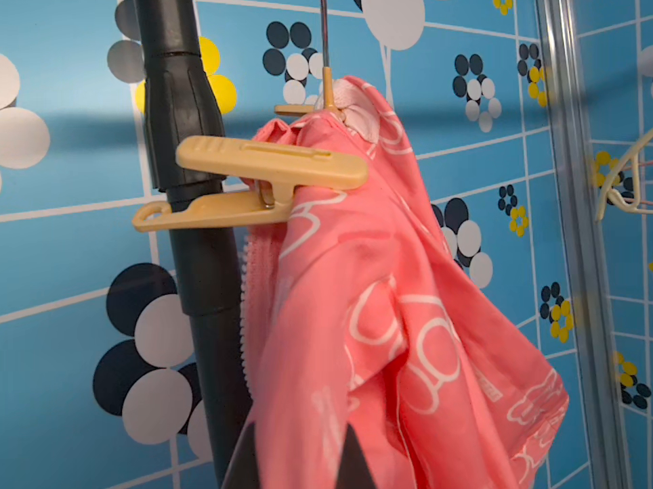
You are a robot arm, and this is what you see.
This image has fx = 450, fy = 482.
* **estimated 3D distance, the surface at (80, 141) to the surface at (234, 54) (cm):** 15.2
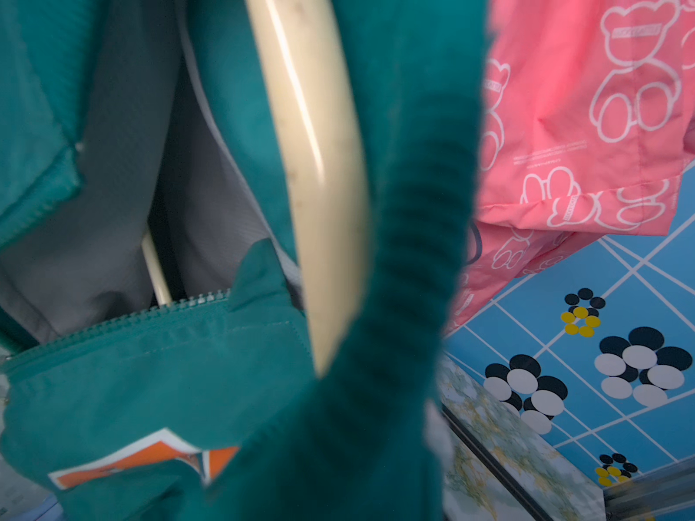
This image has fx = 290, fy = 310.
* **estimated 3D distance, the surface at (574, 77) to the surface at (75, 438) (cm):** 28.0
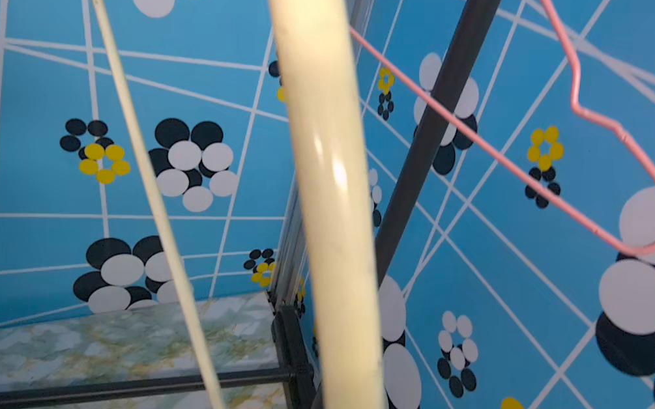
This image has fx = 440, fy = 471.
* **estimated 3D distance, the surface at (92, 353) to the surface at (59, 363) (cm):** 3.9
